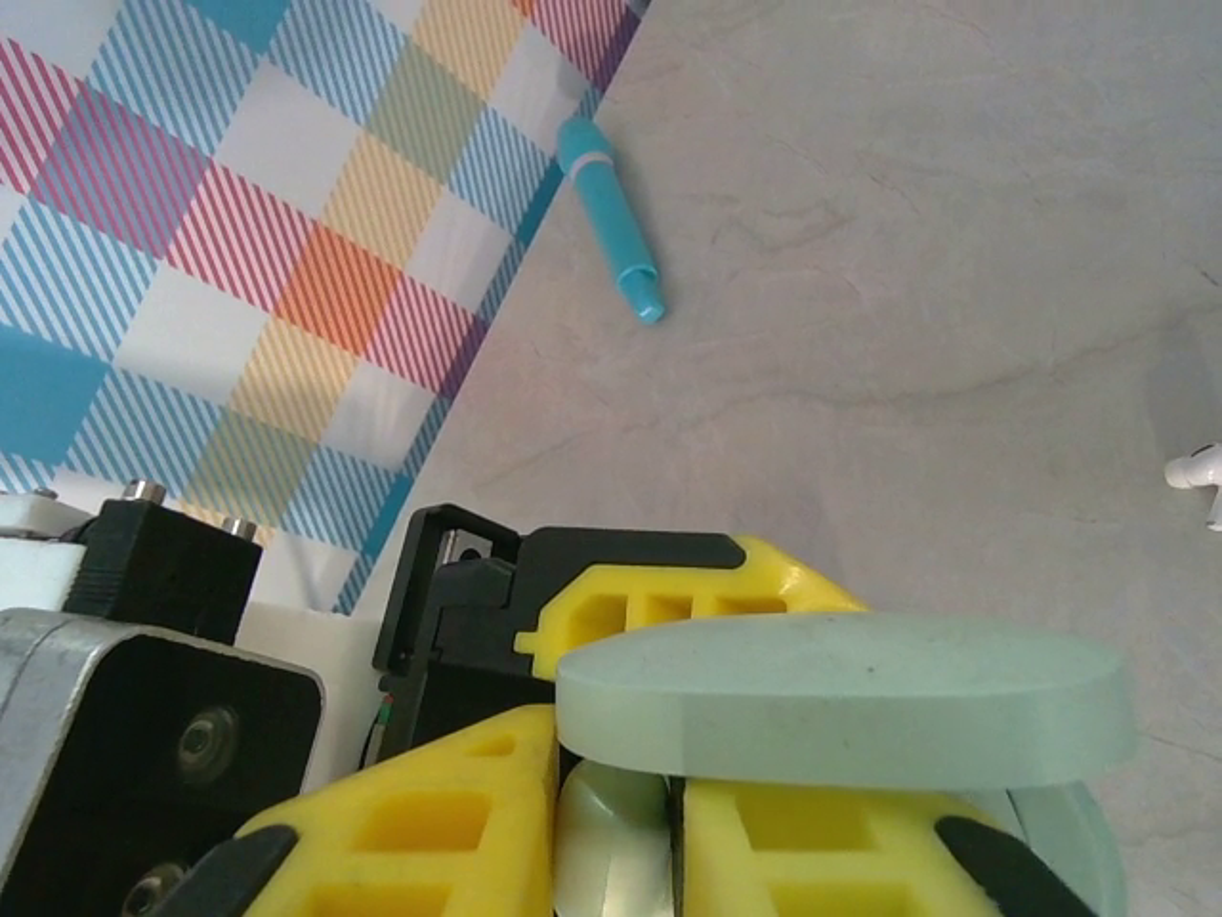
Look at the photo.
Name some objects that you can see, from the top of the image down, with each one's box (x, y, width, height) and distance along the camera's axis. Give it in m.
1. checkered cloth: [0, 0, 640, 611]; 0.608 m
2. blue marker: [558, 117, 106, 206]; 0.614 m
3. white plastic object: [1165, 443, 57, 88]; 0.286 m
4. white plastic object: [235, 602, 147, 189]; 0.138 m
5. white plastic object: [558, 613, 578, 178]; 0.062 m
6. white plastic object: [554, 760, 120, 157]; 0.079 m

